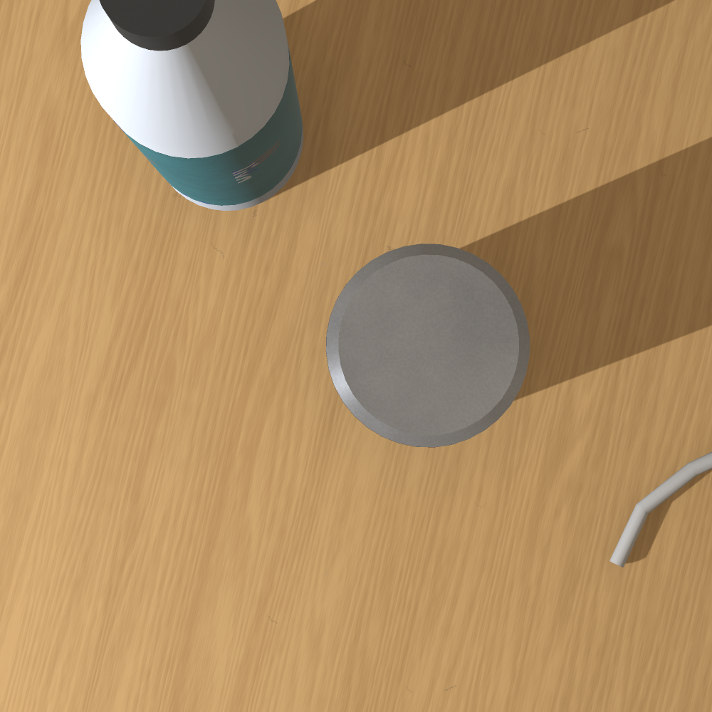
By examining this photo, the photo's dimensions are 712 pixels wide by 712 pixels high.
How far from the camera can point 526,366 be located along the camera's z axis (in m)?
0.395

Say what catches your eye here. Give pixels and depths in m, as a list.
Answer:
- can (427, 345): 0.391 m

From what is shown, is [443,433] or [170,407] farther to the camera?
[170,407]

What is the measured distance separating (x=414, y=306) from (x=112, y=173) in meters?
0.183

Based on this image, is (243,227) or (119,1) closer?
(119,1)

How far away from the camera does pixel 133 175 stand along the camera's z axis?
0.515 meters

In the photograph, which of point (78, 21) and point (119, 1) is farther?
point (78, 21)

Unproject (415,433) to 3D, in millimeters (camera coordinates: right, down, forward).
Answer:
(19, 25, 390)

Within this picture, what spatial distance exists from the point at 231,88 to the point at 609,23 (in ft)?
0.719

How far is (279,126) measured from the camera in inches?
16.60

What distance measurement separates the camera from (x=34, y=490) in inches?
20.12

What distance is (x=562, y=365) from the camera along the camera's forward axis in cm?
51.3

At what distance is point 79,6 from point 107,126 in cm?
5.3

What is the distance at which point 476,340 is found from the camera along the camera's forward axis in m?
0.391

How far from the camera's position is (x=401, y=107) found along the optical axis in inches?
20.33

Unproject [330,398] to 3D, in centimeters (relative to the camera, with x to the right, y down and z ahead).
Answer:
(-1.1, 1.8, 51.3)

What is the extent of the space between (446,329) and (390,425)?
0.117 feet

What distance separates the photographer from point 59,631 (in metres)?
0.509
